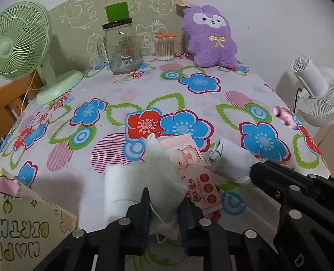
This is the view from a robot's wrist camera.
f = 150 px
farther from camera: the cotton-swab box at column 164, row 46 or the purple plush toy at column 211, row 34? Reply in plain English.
The cotton-swab box is the farther one.
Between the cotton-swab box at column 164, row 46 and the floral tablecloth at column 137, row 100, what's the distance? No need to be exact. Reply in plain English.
It comes to 22 centimeters.
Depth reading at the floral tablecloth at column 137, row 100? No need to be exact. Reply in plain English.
It's roughly 25 centimeters from the lens.
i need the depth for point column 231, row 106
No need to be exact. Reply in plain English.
23 centimeters from the camera.
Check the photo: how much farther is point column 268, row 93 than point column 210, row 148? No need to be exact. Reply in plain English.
9 centimeters behind.
